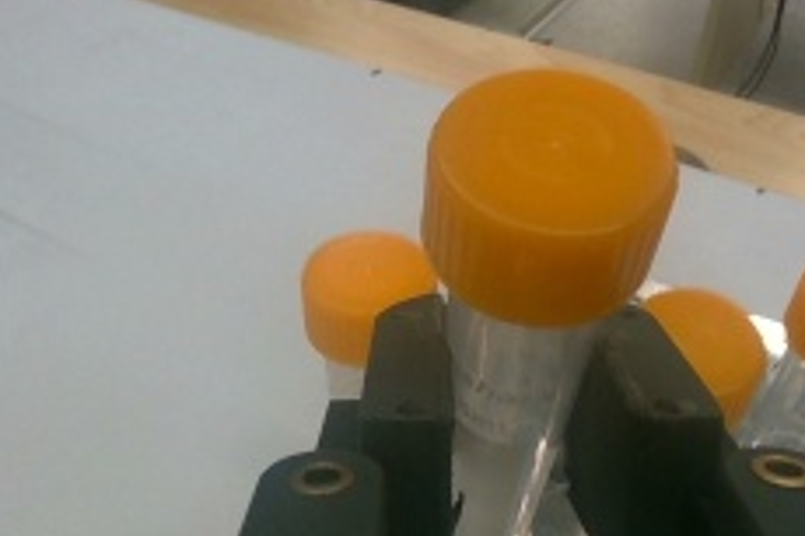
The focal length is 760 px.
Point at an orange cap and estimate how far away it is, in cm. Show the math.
Pixel: (369, 271)
Edge pixels: (311, 339), (402, 238)
Span in pixels = √((402 − 311)² + (339 − 238)²) = 136 px
True span ≈ 2.1 cm
Depth = focal length × true span ÷ span in pixels = 760 × 2.1 ÷ 136 = 11.7 cm
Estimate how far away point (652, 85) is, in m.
0.42
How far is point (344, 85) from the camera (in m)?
0.39
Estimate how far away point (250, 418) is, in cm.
25.6
